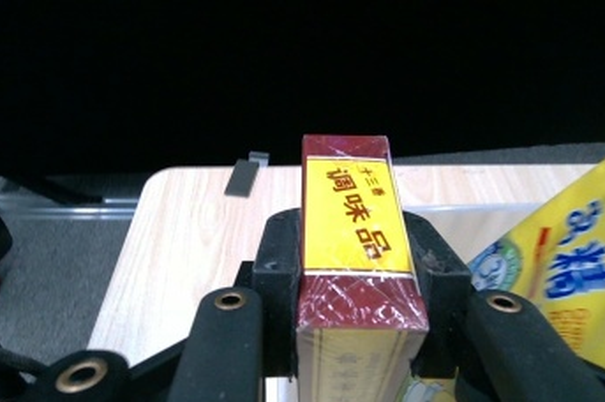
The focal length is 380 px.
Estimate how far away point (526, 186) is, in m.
0.35
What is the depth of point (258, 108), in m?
0.87
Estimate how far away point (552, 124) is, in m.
0.96
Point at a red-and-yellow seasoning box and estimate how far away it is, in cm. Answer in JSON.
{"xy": [362, 325], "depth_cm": 6.9}
